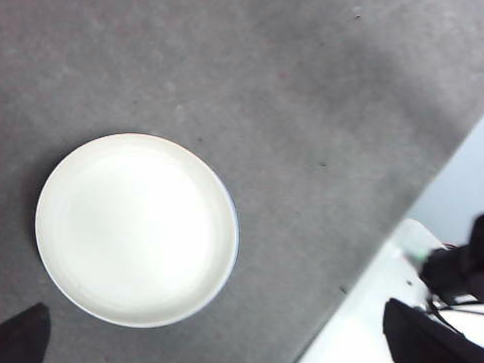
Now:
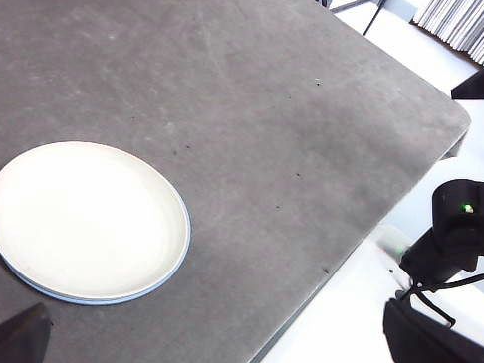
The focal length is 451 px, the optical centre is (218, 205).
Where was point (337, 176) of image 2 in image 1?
[365, 161]
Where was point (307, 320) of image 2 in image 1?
[319, 351]
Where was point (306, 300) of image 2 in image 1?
[319, 328]
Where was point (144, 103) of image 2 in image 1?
[148, 78]
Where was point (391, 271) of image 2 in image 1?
[410, 283]
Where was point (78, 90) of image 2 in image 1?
[66, 67]
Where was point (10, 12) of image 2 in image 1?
out of view
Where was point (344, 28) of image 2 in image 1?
out of view
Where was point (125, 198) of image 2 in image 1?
[133, 228]
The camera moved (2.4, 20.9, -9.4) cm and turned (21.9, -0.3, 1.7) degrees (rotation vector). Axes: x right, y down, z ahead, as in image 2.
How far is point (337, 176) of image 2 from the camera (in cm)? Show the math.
In image 1: (365, 161)
Lens distortion: small
Corrected for the turn = (365, 161) rotated by (-21.9, 0.3, -1.7) degrees = (374, 332)
Shift in y = 332 - 176 = 156 px
Pixels from centre = 332 - 205 = 127 px
Depth = (focal length × move down - pixels from centre × move ahead) / shift = (451 × 20.9 - 127 × (-9.4)) / 156 = (9425.9 - (-1193.8)) / 156 = 10619.7 / 156 = 68.1 cm
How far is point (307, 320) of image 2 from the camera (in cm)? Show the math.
In image 1: (319, 351)
Lens distortion: small
Corrected for the turn = (319, 351) rotated by (-21.9, 0.3, -1.7) degrees = (354, 577)
Shift in y = 577 - 320 = 257 px
Pixels from centre = 577 - 205 = 372 px
Depth = (focal length × move down - pixels from centre × move ahead) / shift = (451 × 20.9 - 372 × (-9.4)) / 257 = (9425.9 - (-3496.8)) / 257 = 12922.7 / 257 = 50.3 cm
